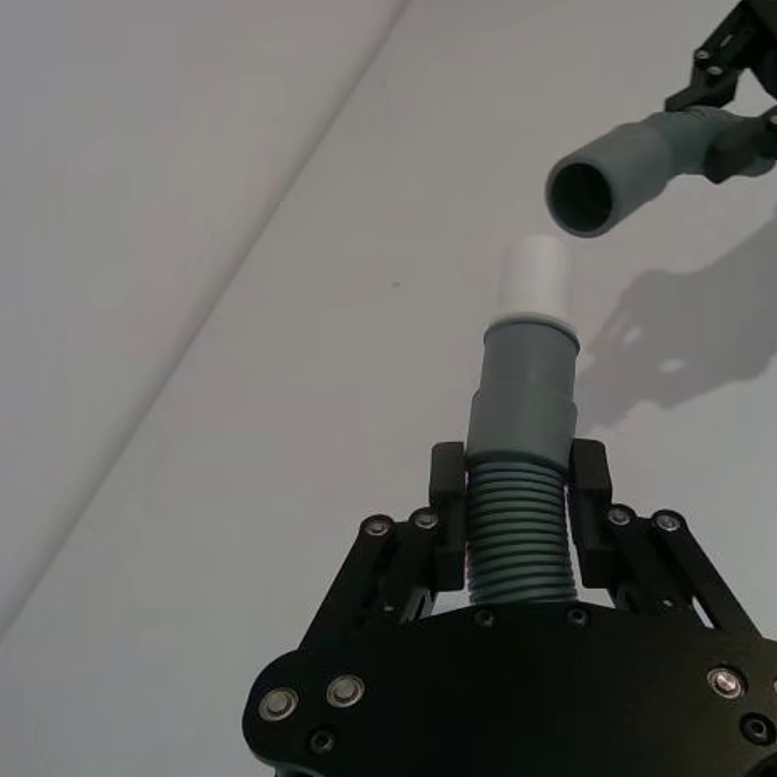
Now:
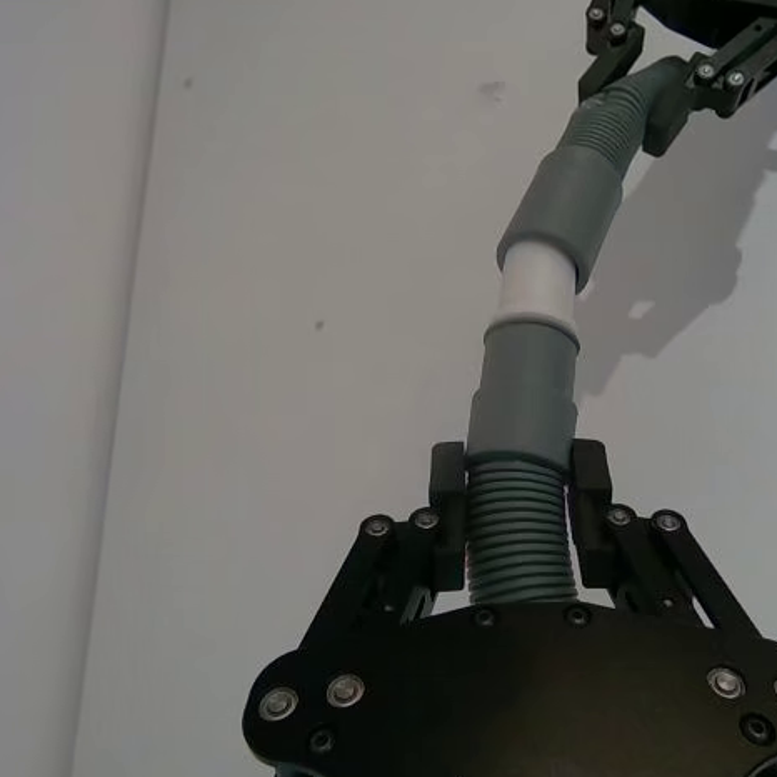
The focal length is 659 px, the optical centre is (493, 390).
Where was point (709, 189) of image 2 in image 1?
[772, 286]
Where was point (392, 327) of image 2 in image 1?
[466, 321]
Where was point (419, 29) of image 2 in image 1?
[584, 107]
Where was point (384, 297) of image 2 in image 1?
[469, 297]
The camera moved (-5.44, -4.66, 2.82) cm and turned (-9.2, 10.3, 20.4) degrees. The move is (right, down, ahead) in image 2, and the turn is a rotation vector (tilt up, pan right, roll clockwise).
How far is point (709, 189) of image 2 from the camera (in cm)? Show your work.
Match in image 1: (772, 286)
Lens distortion: small
Without the rotation = (772, 286) rotated by (9.2, -10.3, -20.4) degrees = (582, 113)
Parallax in x = 582 - 709 = -127 px
Pixels from centre = 582 - 493 = 89 px
Depth = (focal length · move right - pixels from centre · move ahead) / parallax = (659 · (-5.44) - 89 · 2.82) / (-127) = (-3584.96 - 250.98) / (-127) = -3835.94 / (-127) = 30.2 cm
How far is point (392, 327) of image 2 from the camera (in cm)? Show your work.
Match in image 1: (466, 321)
Lens distortion: small
Without the rotation = (466, 321) rotated by (9.2, -10.3, -20.4) degrees = (302, 246)
Parallax in x = 302 - 392 = -90 px
Pixels from centre = 302 - 493 = -191 px
Depth = (focal length · move right - pixels from centre · move ahead) / parallax = (659 · (-5.44) - (-191) · 2.82) / (-90) = (-3584.96 - (-538.62)) / (-90) = -3046.34 / (-90) = 33.8 cm
